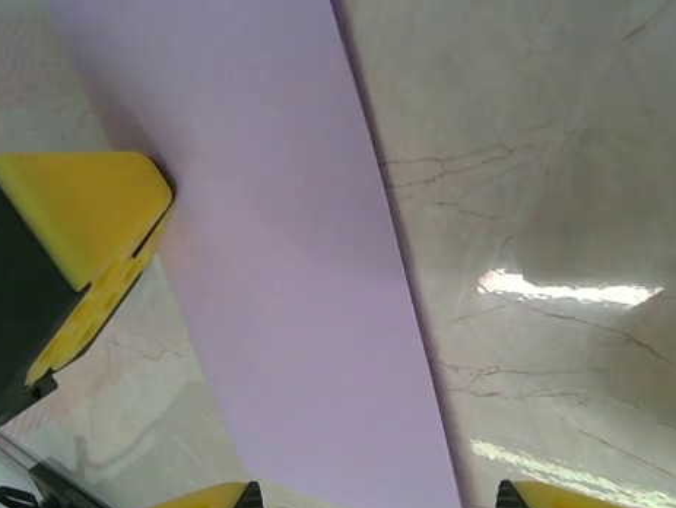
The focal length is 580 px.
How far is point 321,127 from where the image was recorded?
11.7 centimetres

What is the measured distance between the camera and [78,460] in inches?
15.25

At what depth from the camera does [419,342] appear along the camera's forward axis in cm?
12.3

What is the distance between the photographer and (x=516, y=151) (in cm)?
9.1

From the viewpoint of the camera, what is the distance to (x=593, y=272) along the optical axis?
3.54 inches

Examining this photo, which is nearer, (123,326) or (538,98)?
(538,98)

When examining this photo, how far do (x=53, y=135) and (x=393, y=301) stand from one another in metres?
0.139

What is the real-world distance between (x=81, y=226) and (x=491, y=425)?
10.3 cm

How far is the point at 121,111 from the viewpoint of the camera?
6.45 inches

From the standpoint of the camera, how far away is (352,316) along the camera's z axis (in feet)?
0.440

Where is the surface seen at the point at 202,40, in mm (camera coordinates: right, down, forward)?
(-29, -46, 130)

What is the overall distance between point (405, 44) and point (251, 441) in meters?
0.148

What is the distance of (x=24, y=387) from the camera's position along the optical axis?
0.457ft

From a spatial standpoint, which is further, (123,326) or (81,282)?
(123,326)

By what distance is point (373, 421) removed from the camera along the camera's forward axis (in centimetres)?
14.6

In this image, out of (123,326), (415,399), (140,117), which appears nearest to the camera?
(415,399)

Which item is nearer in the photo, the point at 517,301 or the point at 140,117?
the point at 517,301

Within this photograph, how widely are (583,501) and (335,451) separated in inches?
3.89

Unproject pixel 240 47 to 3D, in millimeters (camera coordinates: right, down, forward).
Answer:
(-20, -43, 123)

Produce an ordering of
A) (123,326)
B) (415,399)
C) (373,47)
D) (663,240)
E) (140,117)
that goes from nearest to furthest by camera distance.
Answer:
(663,240), (373,47), (415,399), (140,117), (123,326)

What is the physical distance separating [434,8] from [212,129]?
0.221 feet

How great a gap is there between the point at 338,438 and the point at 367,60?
104 mm

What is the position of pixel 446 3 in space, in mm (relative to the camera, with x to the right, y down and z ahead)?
(17, -38, 89)
